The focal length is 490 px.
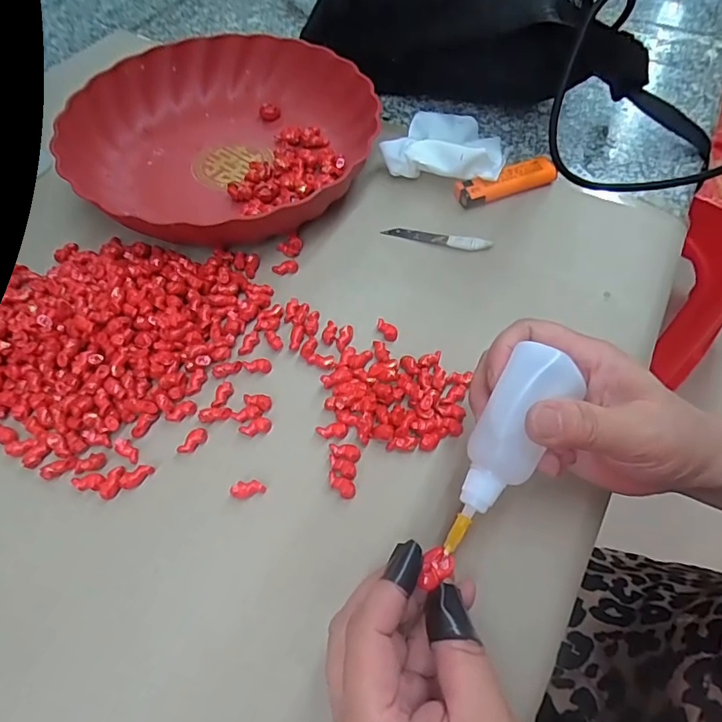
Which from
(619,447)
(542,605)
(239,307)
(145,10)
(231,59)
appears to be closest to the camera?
(619,447)

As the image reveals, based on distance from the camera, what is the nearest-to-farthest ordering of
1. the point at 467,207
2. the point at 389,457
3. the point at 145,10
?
1. the point at 389,457
2. the point at 467,207
3. the point at 145,10

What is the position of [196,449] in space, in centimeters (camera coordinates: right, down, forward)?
(-9.6, 5.1, 28.6)

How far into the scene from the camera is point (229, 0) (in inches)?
23.88

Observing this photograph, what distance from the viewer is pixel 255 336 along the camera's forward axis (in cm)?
32.3

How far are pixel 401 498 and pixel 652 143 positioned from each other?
0.399 m

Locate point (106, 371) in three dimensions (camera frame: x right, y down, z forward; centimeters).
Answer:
(-15.3, 0.6, 29.4)

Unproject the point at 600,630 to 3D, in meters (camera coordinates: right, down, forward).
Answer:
(0.171, 0.193, 0.351)

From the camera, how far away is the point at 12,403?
292 mm

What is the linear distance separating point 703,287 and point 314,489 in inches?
36.57

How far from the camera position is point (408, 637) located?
0.215 meters

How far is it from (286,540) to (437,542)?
80mm

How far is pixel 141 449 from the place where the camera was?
0.285m

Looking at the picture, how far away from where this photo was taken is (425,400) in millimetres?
290

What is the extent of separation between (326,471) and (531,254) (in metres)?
0.218

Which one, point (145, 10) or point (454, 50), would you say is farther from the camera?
point (145, 10)

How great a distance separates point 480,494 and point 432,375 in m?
0.099

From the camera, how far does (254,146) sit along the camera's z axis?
43.8 centimetres

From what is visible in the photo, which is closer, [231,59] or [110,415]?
[110,415]

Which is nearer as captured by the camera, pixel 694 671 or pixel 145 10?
pixel 694 671

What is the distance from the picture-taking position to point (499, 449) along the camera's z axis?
212mm

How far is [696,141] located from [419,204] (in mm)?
256

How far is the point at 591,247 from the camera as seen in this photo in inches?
14.25
